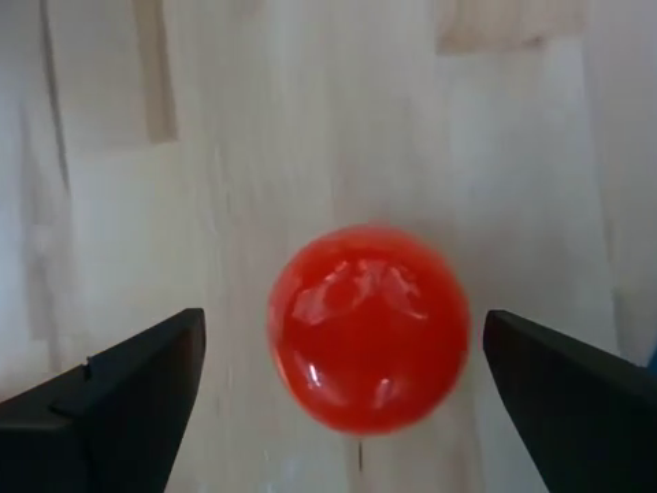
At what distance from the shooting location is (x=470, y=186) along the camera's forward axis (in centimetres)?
12.3

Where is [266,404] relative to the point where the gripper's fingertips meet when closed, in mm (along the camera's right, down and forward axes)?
(-24, 28, 25)

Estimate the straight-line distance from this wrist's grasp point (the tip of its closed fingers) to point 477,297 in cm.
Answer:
4.1

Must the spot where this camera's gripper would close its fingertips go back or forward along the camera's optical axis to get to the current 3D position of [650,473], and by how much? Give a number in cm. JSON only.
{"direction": "back", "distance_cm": 4.6}

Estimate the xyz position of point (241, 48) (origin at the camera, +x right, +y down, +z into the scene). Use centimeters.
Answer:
(-2.5, -5.5, 12.3)

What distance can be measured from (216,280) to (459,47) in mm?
93

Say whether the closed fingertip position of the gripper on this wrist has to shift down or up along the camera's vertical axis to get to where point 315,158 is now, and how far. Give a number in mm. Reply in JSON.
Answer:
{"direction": "up", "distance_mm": 45}

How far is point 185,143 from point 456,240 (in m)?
0.08

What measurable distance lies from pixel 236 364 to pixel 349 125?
0.08 metres

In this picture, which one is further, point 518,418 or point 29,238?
point 29,238

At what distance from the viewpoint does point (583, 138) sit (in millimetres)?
119

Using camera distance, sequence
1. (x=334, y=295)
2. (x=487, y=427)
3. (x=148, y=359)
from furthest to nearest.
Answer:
(x=487, y=427) > (x=334, y=295) > (x=148, y=359)

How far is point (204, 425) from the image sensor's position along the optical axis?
0.451ft

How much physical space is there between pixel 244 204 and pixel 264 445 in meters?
0.07

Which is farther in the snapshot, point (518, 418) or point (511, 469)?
point (511, 469)

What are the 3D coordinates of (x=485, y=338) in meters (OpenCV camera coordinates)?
(0.039, 0.023, 0.111)

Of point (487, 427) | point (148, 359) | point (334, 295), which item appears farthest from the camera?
point (487, 427)

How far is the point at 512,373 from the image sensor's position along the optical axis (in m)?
0.10

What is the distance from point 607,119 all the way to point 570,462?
86 mm

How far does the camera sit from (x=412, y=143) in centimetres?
12.3

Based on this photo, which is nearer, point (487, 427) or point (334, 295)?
point (334, 295)

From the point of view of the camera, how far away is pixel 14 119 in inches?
5.24

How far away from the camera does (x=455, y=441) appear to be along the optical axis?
131mm

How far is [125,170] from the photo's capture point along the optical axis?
0.426 ft

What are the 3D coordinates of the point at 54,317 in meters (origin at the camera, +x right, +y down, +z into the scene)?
(-0.089, 0.023, 0.138)

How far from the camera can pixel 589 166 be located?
11.9cm

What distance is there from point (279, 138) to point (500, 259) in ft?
0.23
